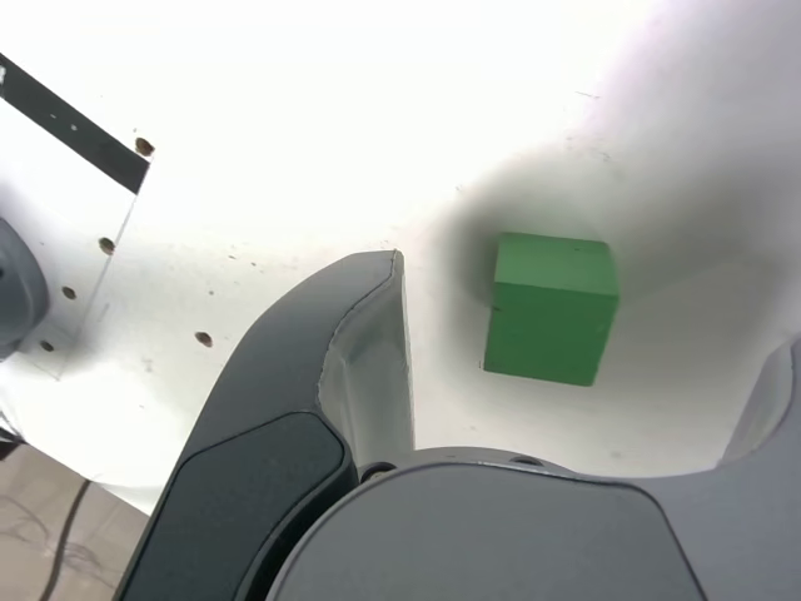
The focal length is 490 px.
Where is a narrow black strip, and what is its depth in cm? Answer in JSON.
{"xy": [75, 123], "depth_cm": 21.0}
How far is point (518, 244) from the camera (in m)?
0.18
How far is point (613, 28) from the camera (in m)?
0.15
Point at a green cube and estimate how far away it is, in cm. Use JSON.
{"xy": [551, 307], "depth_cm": 16.1}
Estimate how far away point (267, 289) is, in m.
0.24
